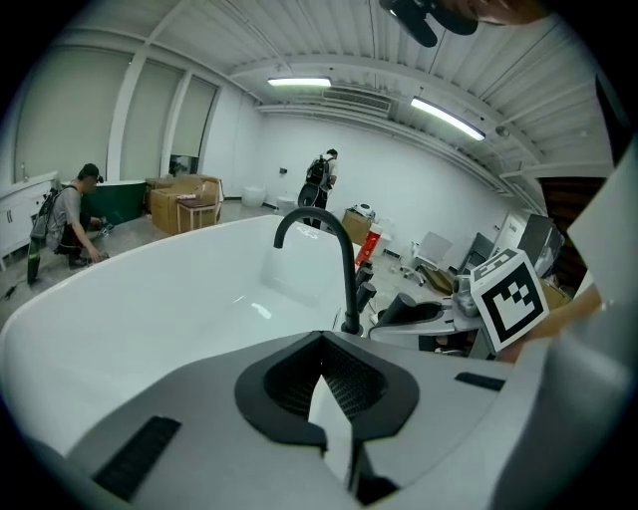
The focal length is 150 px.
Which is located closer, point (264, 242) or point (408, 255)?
point (264, 242)

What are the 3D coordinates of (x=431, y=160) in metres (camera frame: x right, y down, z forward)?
(2.361, -1.989, 2.416)

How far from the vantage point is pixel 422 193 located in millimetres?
2714

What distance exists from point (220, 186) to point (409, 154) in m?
3.54

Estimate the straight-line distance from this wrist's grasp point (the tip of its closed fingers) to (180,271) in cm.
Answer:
68.3

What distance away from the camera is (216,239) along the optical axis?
0.65 meters

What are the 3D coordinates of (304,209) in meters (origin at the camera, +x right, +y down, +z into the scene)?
(-0.031, -0.099, 0.318)

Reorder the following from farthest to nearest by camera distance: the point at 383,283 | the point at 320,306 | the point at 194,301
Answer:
1. the point at 383,283
2. the point at 320,306
3. the point at 194,301

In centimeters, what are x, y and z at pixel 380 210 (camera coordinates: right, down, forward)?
(136.2, -98.8, 312.2)

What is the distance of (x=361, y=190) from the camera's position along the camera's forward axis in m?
3.10

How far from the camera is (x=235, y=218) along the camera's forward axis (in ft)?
8.33

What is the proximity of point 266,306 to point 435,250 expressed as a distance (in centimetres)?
250.2

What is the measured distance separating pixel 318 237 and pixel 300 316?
552 millimetres

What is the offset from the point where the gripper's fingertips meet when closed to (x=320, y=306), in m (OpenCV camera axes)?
(0.003, 0.301, 0.893)

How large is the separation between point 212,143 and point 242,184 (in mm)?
1372

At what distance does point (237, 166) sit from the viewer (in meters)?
3.24

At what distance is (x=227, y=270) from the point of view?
0.75 meters

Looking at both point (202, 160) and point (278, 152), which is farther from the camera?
point (278, 152)

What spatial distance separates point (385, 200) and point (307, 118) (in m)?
2.69

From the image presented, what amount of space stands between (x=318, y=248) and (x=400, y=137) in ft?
10.48

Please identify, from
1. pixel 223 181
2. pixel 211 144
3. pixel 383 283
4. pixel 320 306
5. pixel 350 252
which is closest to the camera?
pixel 350 252

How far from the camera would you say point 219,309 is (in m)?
0.72

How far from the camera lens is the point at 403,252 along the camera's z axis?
10.450ft

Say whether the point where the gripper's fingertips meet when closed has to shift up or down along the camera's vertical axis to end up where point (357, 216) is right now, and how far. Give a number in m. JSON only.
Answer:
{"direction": "up", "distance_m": 0.744}

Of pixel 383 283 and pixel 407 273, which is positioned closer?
pixel 383 283

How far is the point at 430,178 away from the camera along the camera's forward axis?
2.55 meters

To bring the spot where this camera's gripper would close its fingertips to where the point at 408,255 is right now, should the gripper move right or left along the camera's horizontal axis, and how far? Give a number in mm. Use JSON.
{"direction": "right", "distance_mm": 1804}
